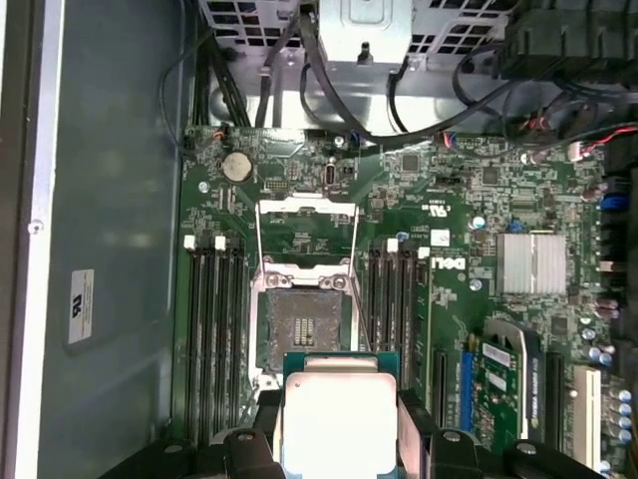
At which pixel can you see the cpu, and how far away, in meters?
[339,413], 0.148 meters

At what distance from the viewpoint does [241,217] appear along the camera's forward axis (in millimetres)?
280

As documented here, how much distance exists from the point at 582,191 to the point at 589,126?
0.046 metres

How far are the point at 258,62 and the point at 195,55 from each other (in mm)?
47

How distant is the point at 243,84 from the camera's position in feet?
0.988

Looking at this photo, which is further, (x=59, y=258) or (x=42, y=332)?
(x=59, y=258)

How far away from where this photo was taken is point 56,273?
149 millimetres

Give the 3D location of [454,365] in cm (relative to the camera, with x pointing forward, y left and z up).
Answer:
(27.7, -9.7, -8.6)

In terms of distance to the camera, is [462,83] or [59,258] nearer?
[59,258]

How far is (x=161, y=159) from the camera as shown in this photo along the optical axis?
0.818 ft

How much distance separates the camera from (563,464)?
96 mm

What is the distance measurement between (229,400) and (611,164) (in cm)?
31.6

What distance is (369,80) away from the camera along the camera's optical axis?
0.299 m

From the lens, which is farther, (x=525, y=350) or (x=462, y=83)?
(x=462, y=83)

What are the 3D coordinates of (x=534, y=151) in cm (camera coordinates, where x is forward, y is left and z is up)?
(28.3, -15.7, 6.7)

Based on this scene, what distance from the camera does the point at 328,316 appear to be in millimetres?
275

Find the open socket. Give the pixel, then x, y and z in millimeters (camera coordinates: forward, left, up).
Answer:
(304, 323), at (274, 9, -55)

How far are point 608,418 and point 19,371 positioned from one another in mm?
344

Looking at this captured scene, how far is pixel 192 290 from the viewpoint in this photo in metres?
0.275
